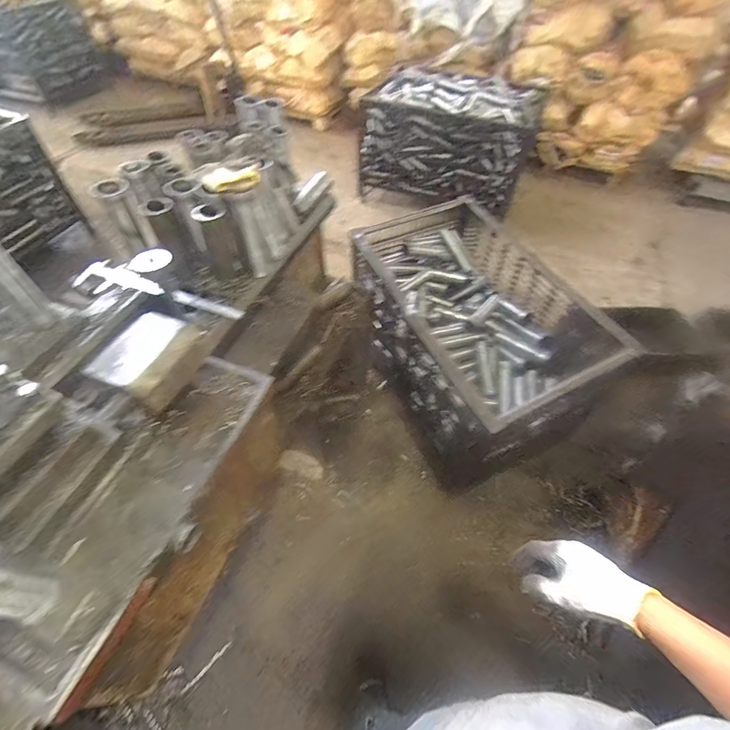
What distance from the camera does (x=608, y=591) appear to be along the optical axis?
1.431 ft

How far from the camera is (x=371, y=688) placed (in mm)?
1031

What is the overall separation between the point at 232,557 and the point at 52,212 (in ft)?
6.450

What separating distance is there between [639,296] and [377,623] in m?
2.106

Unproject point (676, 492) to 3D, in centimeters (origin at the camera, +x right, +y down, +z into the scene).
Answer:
(108.8, 44.4, 134.3)

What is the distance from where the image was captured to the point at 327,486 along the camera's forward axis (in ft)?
4.673

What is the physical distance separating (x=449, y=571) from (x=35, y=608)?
1138 mm

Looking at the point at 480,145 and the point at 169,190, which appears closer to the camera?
the point at 169,190

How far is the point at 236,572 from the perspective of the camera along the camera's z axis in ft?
4.153

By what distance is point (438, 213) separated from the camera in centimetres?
138.8

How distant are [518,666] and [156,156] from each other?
1597mm

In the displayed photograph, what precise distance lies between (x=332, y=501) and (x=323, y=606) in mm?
328

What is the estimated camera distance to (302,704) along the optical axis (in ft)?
3.633

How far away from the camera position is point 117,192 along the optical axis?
2.395 feet

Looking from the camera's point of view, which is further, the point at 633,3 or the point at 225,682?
the point at 633,3

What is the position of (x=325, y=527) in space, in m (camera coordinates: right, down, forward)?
(-0.143, 0.580, 1.373)

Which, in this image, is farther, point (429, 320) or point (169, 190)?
point (429, 320)

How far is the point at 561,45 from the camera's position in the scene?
207.0 cm

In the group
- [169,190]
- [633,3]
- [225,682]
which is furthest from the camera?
[633,3]

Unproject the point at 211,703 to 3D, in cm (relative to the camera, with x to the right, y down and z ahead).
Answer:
(-43.2, 95.0, 108.0)

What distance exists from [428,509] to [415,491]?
0.074 m

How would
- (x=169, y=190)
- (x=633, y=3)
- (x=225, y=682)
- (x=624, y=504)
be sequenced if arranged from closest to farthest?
(x=169, y=190) → (x=225, y=682) → (x=624, y=504) → (x=633, y=3)

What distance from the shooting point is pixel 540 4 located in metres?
1.973
